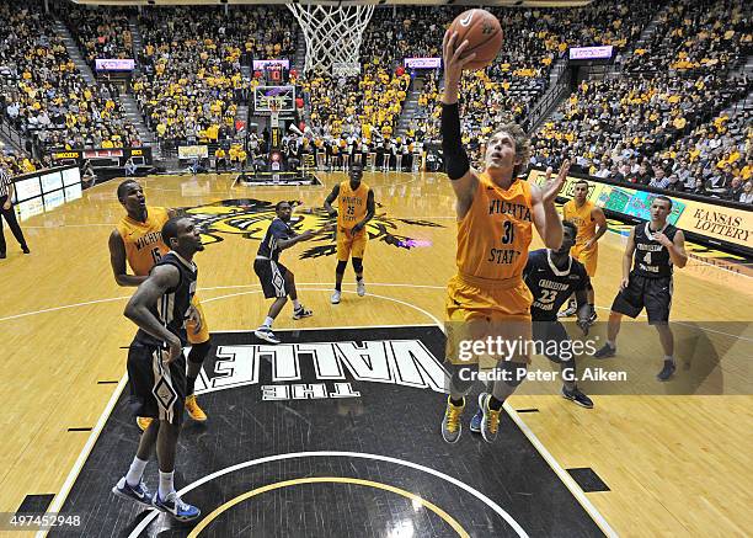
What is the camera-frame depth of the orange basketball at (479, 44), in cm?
284.4
